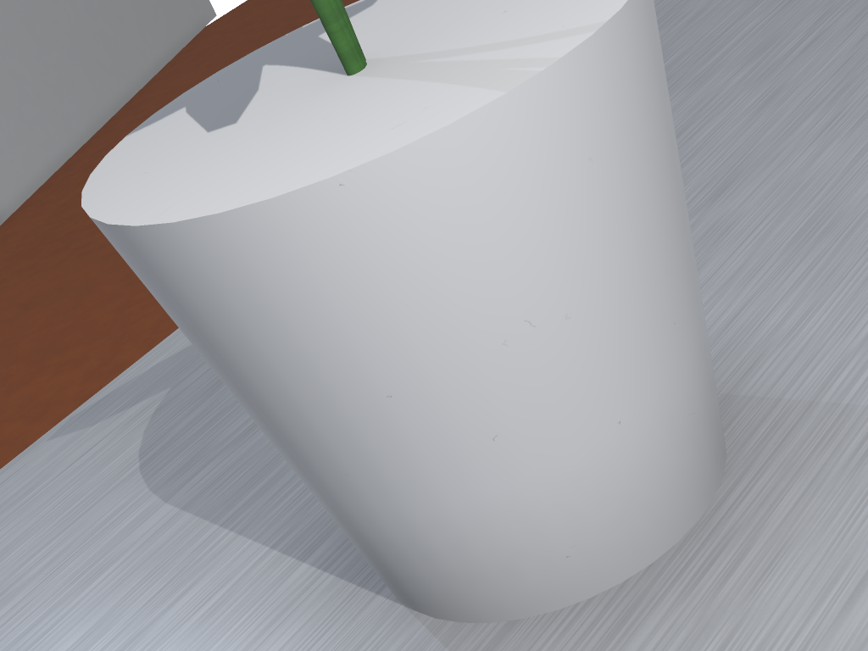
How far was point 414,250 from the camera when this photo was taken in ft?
0.874

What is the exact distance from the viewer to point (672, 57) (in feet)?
2.027

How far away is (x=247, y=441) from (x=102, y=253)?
3283 millimetres

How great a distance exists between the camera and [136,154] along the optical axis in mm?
327

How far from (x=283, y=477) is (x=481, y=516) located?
0.135 m

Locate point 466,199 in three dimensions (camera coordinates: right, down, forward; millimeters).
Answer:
(6, -23, 264)

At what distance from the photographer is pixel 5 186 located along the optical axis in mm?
4378

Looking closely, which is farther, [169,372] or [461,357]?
[169,372]

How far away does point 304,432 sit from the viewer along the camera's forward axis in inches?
11.99

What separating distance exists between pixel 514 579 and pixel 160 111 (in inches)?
5.69

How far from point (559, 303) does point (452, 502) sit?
0.169 ft

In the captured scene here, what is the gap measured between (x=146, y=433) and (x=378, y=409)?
0.740 feet

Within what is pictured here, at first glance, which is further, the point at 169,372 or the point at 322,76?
the point at 169,372

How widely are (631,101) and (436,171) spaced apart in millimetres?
48

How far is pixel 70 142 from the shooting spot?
474.7 centimetres

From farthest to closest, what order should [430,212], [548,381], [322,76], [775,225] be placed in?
[775,225], [322,76], [548,381], [430,212]

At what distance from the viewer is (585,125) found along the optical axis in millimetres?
272

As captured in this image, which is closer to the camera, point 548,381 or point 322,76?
point 548,381

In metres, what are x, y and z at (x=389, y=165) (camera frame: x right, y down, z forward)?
(-0.008, -0.029, 0.256)

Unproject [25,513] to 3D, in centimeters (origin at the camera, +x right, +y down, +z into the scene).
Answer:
(-13.7, 6.3, 47.9)

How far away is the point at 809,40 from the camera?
0.570 metres

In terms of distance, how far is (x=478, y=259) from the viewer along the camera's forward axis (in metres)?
0.271

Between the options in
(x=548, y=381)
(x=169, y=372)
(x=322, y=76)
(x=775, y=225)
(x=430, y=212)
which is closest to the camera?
(x=430, y=212)
